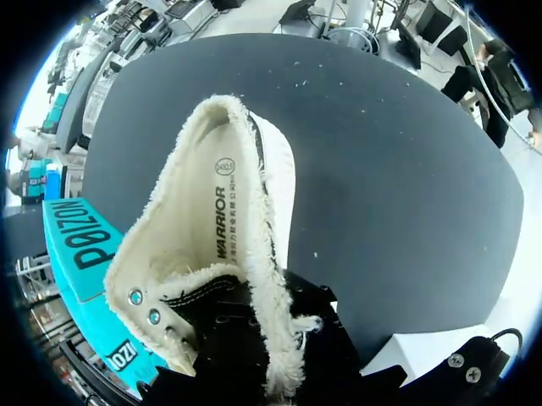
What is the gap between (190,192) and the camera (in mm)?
104

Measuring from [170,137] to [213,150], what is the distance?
0.512ft

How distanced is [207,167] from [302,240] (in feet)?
0.403

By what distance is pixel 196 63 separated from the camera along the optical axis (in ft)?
0.636

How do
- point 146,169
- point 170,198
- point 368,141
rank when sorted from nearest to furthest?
point 170,198
point 368,141
point 146,169

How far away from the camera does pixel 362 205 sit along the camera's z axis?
0.173m

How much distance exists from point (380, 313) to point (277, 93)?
30.4 centimetres

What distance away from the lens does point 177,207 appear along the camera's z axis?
9.6cm

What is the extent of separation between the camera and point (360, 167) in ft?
0.558

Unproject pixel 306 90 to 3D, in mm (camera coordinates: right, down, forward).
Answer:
(36, -135, 172)

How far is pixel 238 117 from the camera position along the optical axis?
0.321 ft

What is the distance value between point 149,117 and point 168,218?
0.805 feet

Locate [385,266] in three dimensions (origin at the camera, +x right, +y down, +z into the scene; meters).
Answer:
(0.127, 0.067, 0.172)

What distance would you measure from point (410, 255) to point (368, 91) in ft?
0.664

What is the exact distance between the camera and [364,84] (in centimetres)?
16.0

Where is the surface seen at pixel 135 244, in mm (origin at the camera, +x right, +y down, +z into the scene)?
(-72, 18, 69)

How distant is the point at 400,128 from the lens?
157 mm

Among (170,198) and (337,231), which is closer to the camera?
(170,198)

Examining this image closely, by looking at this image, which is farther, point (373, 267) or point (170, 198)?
point (373, 267)

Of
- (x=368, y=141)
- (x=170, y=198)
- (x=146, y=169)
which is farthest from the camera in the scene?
(x=146, y=169)

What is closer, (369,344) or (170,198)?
(170,198)

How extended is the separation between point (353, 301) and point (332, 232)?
0.095m

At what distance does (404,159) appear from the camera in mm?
160
